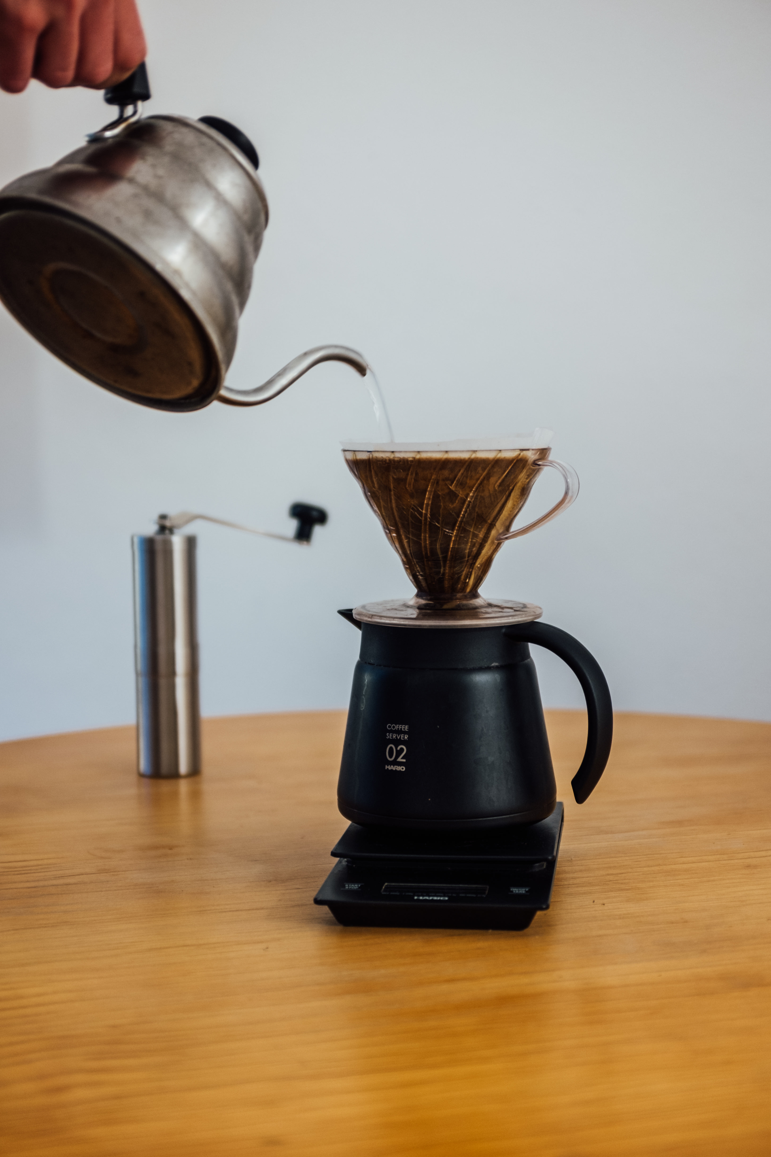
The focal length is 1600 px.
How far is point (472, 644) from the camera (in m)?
0.865
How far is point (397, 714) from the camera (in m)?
0.863
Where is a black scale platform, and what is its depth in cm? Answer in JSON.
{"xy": [443, 877], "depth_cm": 84.3}
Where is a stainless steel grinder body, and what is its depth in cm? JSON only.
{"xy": [167, 656], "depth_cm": 115.2}
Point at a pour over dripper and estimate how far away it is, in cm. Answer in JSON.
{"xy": [454, 518], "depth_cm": 89.4}
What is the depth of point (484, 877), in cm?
84.2
